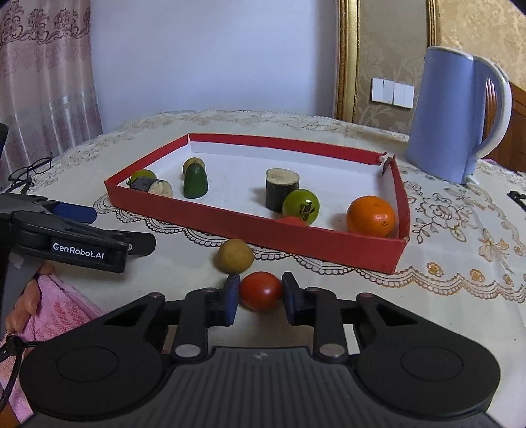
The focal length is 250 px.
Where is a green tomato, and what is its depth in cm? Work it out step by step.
Pixel: (302, 204)
Edge pixels: (285, 198), (319, 211)
Apparent size = √((319 − 285)² + (211 − 198)²) = 36 px
Actual size ≈ 3.2 cm
Distance = focal length × actual size / apparent size = 250 × 3.2 / 36 = 22.2 cm
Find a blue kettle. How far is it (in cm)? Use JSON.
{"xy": [446, 145], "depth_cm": 30.0}
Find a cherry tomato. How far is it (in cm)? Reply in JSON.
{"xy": [260, 288], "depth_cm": 13.8}
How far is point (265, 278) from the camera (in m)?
0.141
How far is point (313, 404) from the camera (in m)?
0.039
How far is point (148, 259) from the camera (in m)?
0.191
